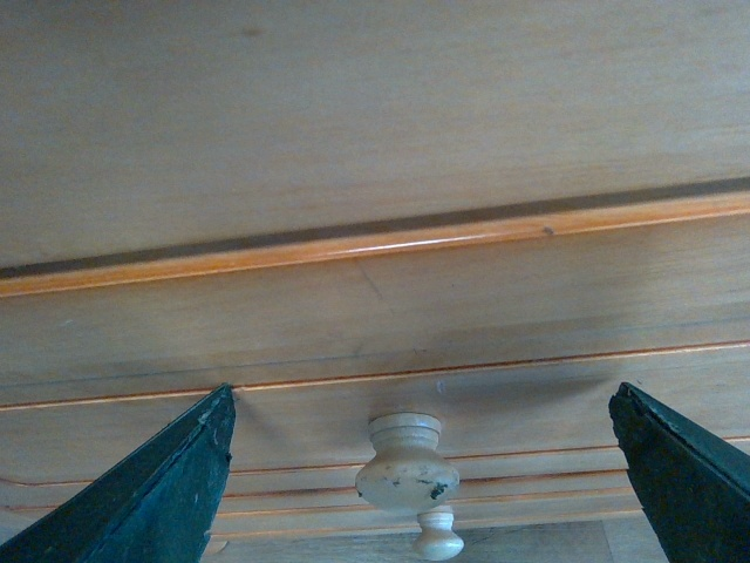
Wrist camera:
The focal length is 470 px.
Query: the knob, width
Use centimetres. Digits only.
Result: 2.0
Query: So how far away from us is the knob in this picture in centimetres? Digits only.
Result: 10.4
